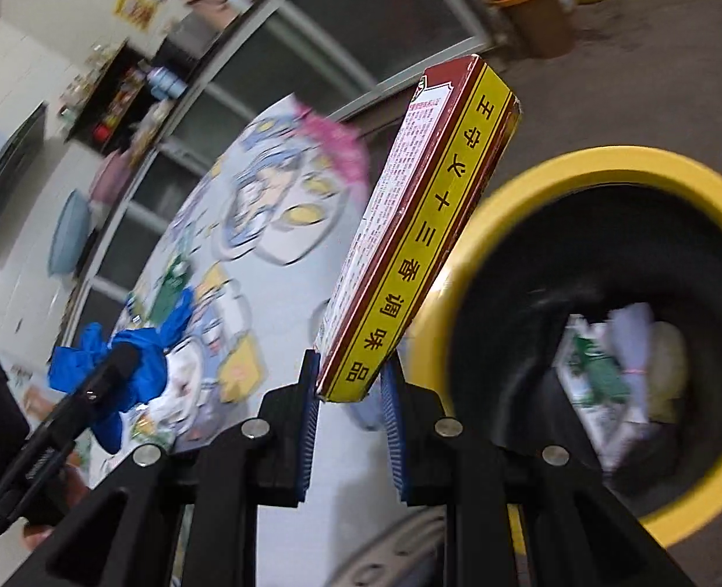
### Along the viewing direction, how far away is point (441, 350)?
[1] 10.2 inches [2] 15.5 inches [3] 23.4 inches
[1] 10.2 inches

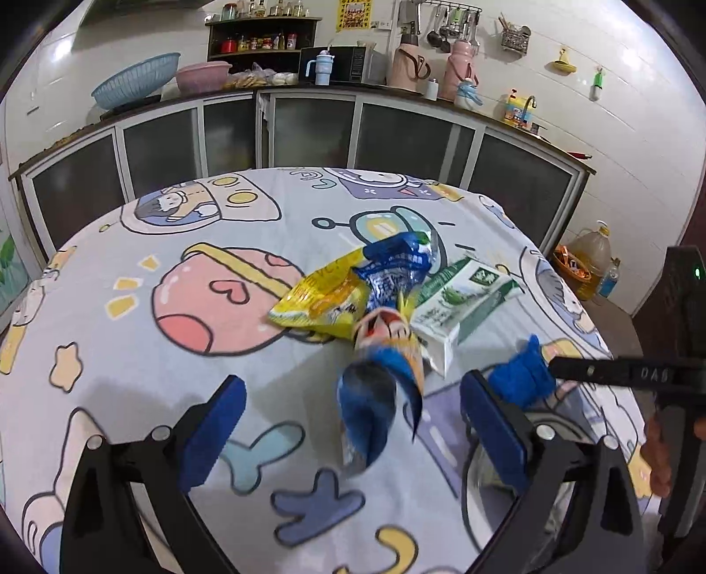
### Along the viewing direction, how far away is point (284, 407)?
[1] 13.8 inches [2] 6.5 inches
[2] 6.5 inches

